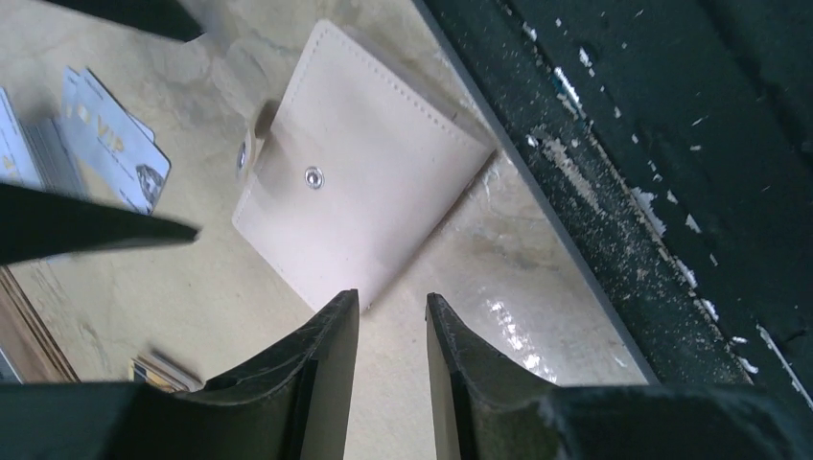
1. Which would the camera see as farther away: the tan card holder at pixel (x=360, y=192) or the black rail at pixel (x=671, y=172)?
The tan card holder is further away.
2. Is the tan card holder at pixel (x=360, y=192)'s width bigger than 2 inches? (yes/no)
Yes
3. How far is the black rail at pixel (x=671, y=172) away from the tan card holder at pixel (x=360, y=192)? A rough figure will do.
Just about 10 centimetres.
